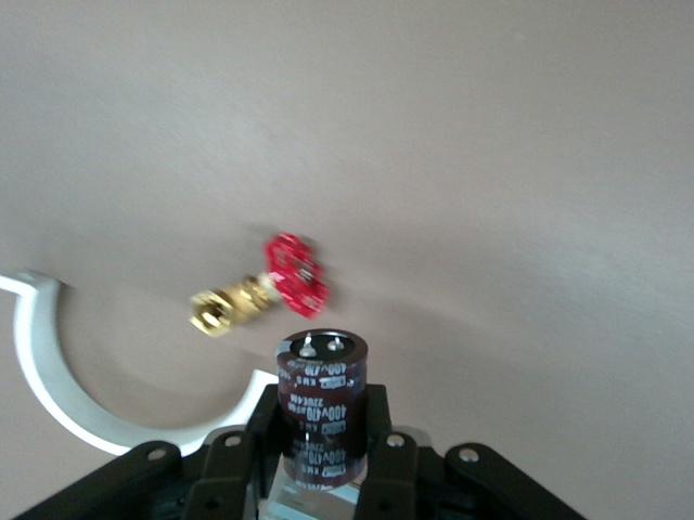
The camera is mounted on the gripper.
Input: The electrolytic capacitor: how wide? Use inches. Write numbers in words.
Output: One inch
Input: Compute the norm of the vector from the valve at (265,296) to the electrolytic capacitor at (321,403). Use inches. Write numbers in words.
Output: Five inches
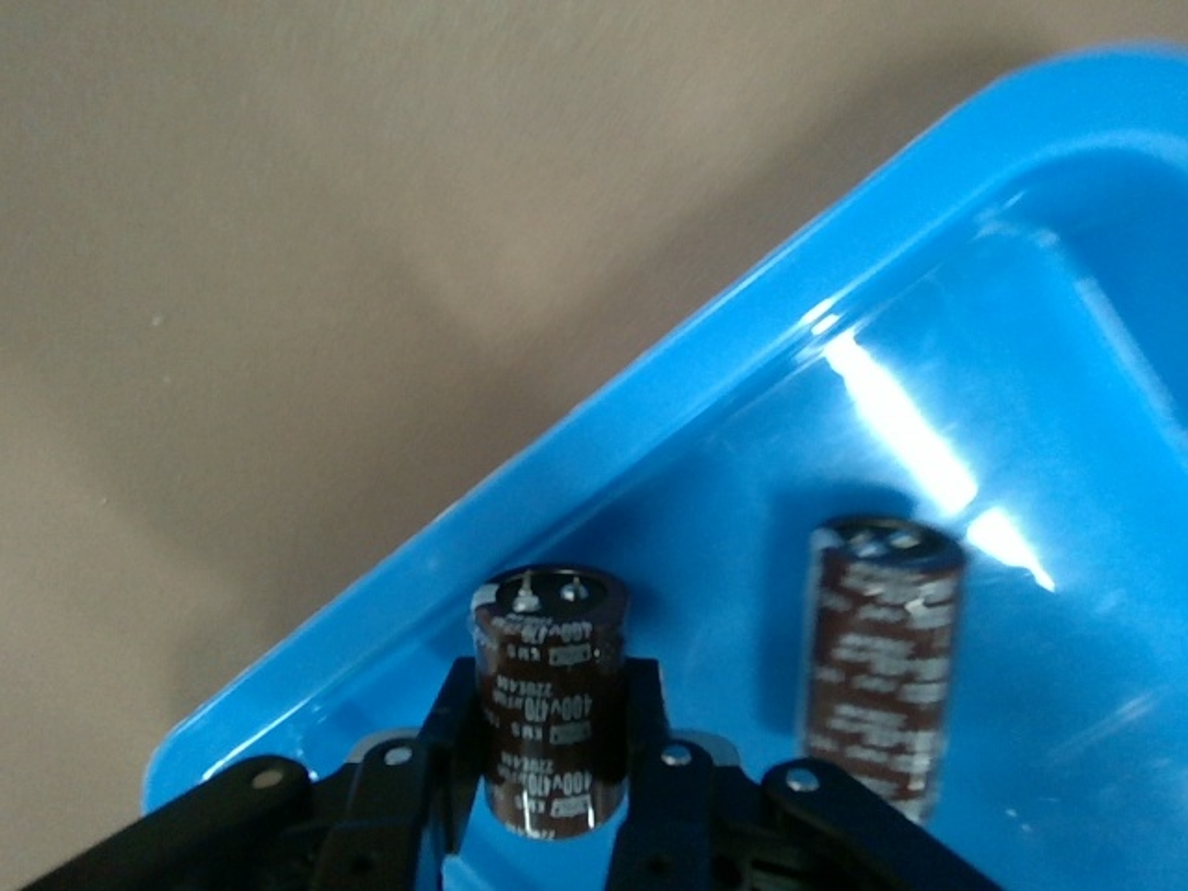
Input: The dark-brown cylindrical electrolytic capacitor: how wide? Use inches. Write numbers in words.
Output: One inch
